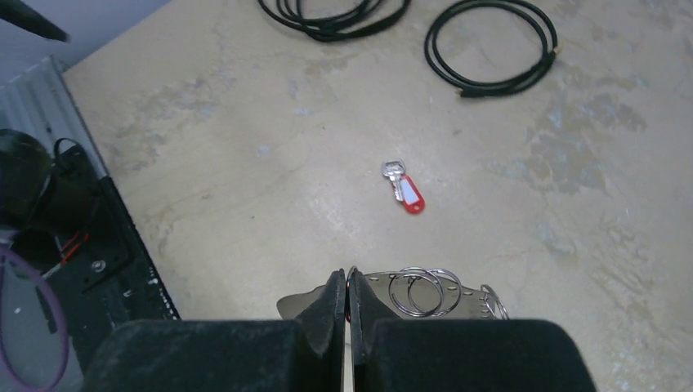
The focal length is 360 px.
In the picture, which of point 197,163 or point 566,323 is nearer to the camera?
point 566,323

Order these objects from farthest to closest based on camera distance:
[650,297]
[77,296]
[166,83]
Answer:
[166,83]
[77,296]
[650,297]

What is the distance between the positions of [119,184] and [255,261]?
0.736 feet

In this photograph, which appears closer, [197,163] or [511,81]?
[511,81]

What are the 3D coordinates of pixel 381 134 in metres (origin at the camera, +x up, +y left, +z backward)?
(0.079, -0.033, -0.421)

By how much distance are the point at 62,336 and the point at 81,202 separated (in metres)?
0.15

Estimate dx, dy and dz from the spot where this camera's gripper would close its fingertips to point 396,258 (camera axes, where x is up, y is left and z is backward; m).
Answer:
(-0.034, -0.047, -0.220)

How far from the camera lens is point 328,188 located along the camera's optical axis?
407mm

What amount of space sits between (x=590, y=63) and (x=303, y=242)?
0.39 metres

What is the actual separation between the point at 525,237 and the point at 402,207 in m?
0.13

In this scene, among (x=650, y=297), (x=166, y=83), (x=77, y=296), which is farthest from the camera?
(x=166, y=83)

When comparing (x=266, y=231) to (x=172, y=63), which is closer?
(x=266, y=231)

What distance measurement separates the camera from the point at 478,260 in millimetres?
355

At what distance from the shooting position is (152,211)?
43.5 centimetres

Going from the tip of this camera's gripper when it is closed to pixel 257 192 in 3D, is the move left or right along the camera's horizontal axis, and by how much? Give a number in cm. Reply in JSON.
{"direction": "left", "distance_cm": 11.2}

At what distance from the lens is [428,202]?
38.3cm

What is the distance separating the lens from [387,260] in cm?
36.9

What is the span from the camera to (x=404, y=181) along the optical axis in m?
0.39

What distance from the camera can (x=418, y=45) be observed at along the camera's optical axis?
0.46m

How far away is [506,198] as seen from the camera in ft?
1.22

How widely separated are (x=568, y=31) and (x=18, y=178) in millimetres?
616

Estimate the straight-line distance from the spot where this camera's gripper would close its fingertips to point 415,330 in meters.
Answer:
0.11

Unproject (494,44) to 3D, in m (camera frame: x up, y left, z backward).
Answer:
(0.195, -0.176, -0.438)

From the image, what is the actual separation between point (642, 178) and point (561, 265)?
4.99 inches

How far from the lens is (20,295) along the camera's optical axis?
0.42 meters

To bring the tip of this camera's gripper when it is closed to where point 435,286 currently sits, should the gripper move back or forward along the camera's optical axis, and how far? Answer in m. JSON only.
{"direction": "forward", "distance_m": 0.201}

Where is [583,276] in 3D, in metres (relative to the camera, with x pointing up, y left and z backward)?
(-0.072, -0.220, -0.335)
